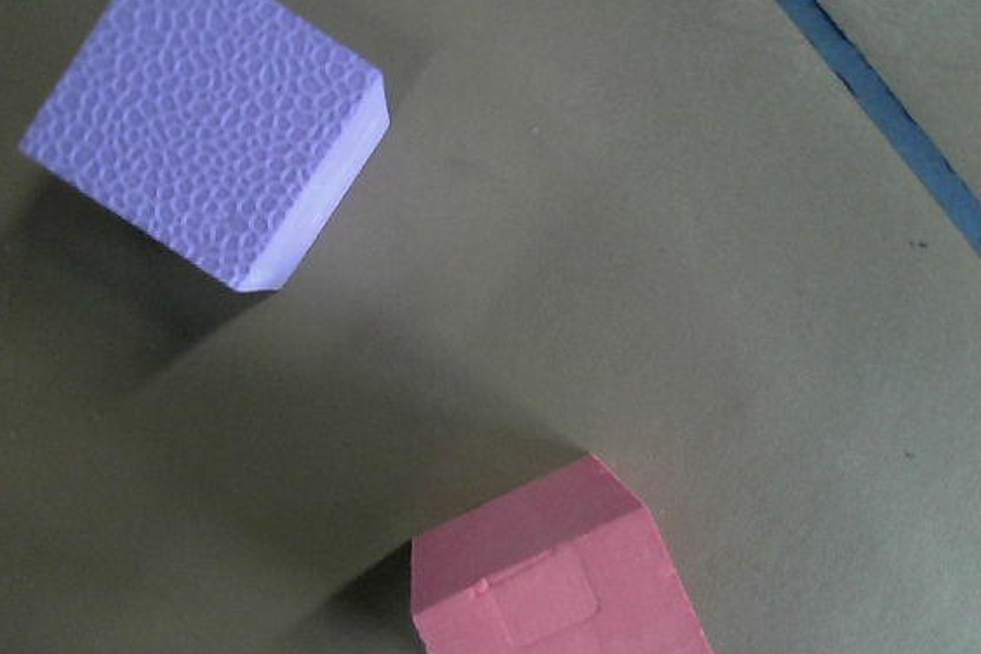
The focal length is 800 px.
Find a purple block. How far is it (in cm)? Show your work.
Location: (206, 113)
Edge pixels: (141, 229), (284, 9)
Size in pixels = √((284 − 141)² + (229 − 9)²) = 262 px
Real size ≈ 5.9 cm
Depth = focal length × real size / size in pixels = 800 × 5.9 / 262 = 18.0 cm
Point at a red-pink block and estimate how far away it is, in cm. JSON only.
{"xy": [553, 616], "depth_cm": 18.9}
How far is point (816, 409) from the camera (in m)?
0.248
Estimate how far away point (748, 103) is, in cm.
24.2
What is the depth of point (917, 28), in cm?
24.2
